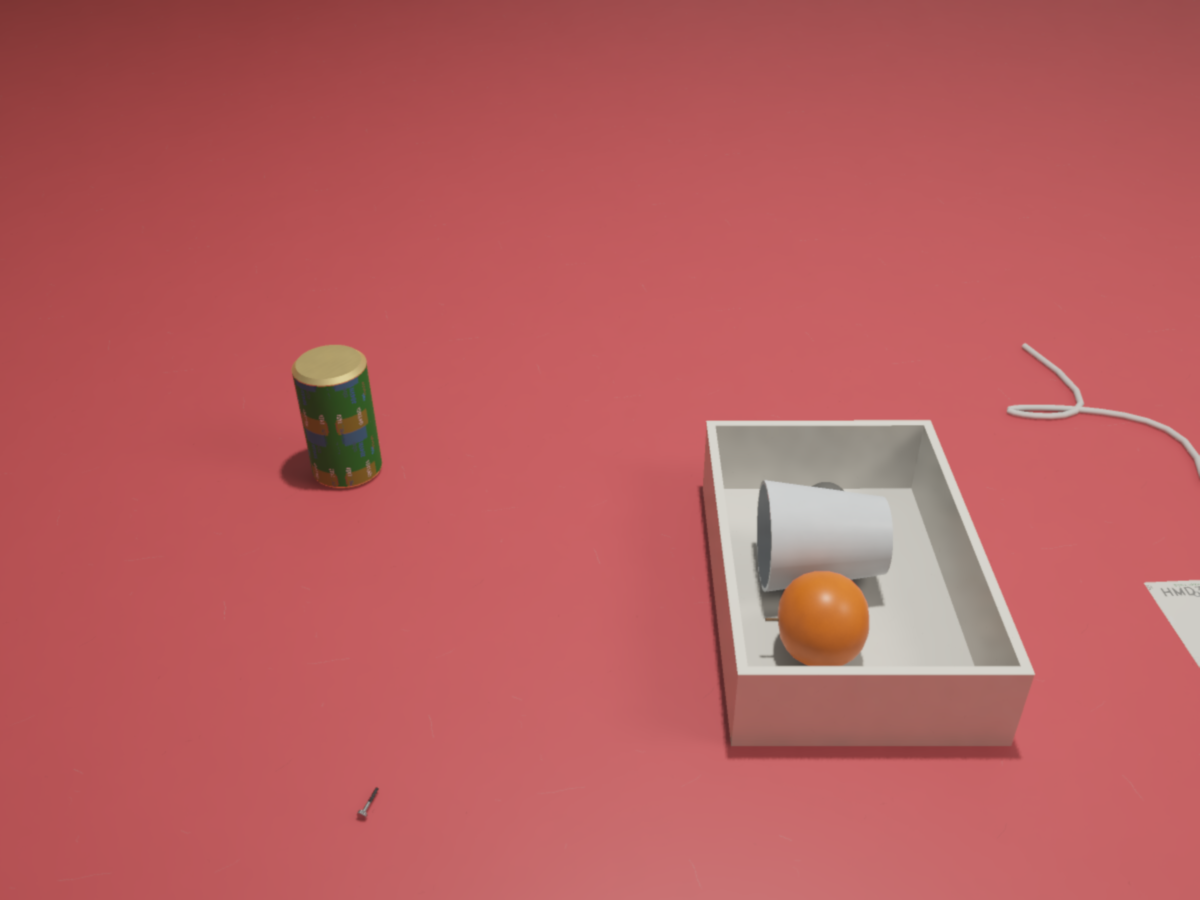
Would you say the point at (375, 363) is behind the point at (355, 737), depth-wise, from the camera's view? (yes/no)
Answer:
Yes
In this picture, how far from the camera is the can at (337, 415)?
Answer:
0.978 m
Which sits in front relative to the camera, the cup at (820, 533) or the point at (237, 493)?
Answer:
The cup at (820, 533)
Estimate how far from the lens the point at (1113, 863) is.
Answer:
0.709 m
